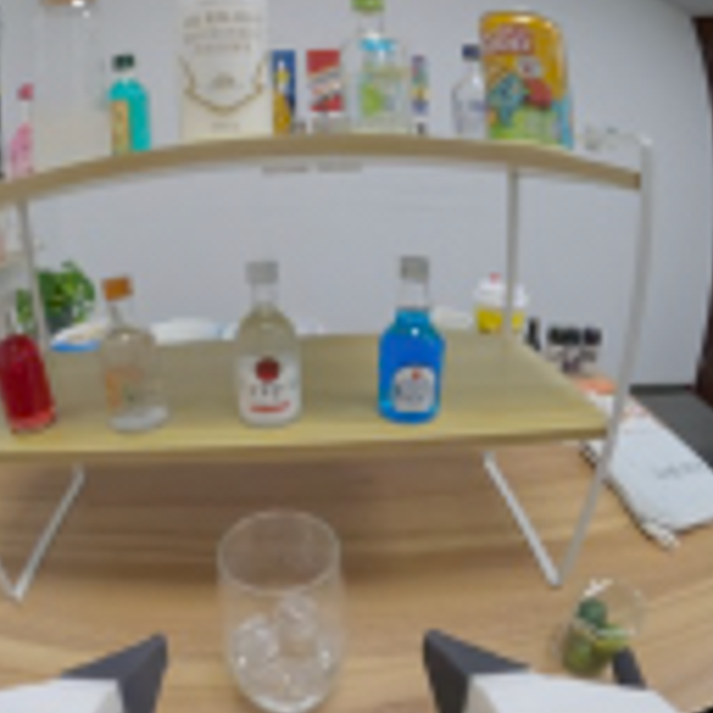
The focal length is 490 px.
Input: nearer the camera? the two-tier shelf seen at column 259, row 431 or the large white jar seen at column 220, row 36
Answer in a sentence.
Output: The large white jar sits closer.
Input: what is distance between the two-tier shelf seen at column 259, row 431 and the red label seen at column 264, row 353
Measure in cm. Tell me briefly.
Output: Just about 5.0 centimeters.
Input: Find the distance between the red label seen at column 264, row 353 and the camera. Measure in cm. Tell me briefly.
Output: 27.5 centimeters or so.
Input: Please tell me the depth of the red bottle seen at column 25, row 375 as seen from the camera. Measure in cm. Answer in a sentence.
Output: That's 26.4 centimeters.
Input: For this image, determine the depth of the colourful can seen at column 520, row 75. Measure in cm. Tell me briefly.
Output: Somewhere near 23.5 centimeters.
